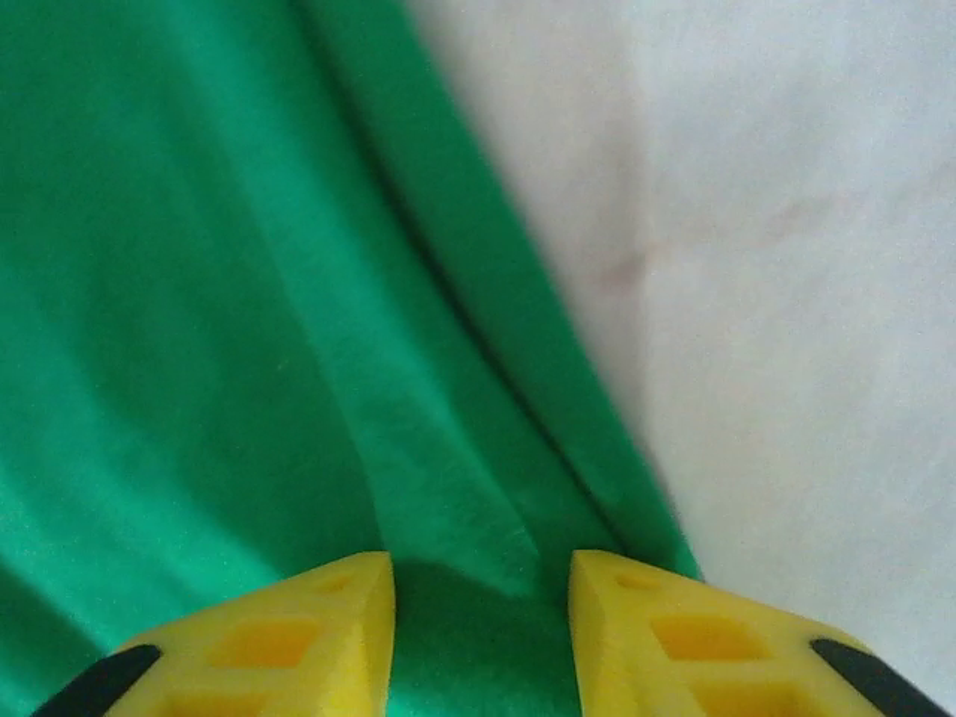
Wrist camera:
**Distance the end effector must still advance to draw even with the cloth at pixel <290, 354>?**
Approx. 1.2 cm

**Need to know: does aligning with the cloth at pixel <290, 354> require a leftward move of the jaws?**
Yes

